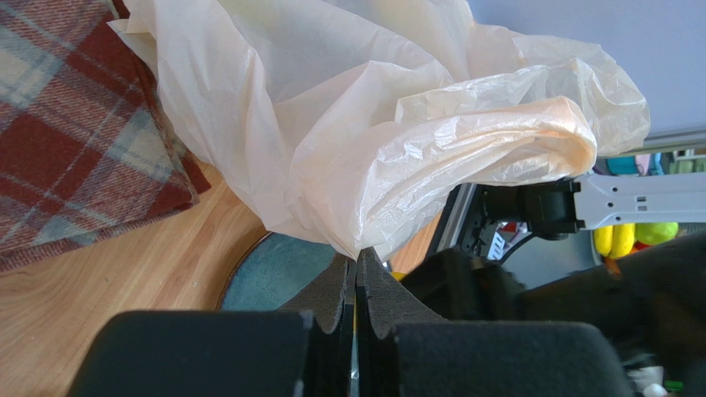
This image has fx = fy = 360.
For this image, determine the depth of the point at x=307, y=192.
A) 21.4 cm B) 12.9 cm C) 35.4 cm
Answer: B)
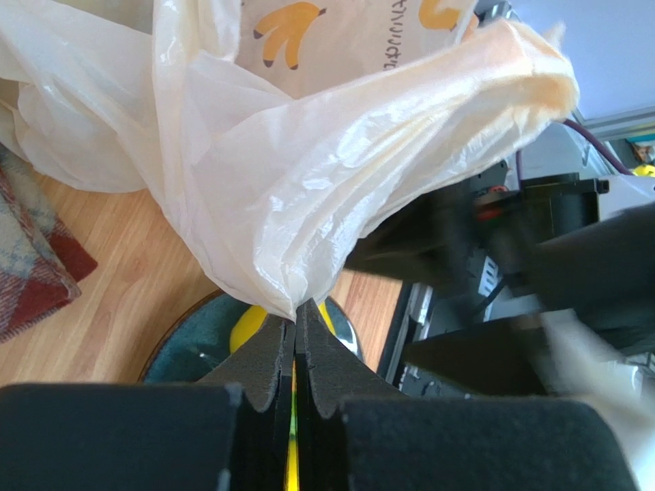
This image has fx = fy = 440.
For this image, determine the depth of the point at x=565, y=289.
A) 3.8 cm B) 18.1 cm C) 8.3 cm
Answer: B)
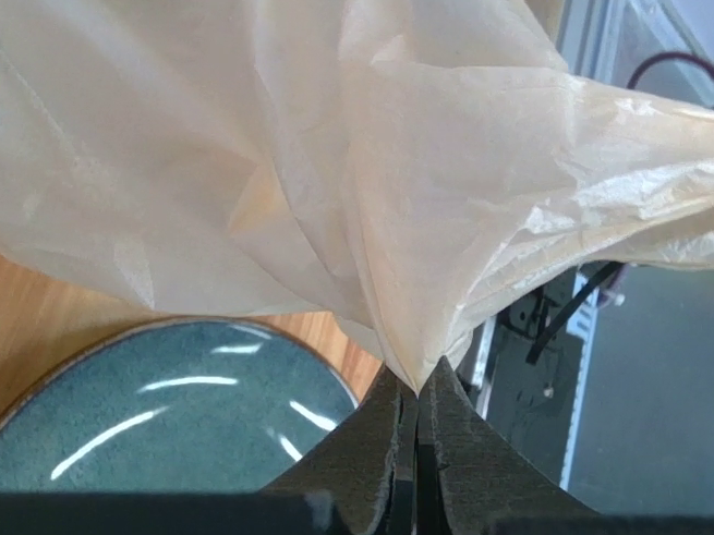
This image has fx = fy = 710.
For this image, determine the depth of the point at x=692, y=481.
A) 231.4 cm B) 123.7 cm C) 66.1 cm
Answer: C)
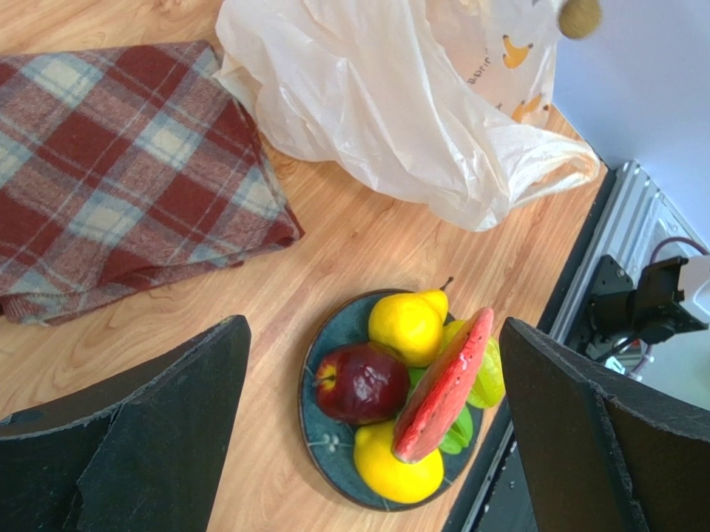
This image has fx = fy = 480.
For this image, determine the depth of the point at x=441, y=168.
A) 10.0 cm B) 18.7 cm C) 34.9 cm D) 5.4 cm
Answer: C)
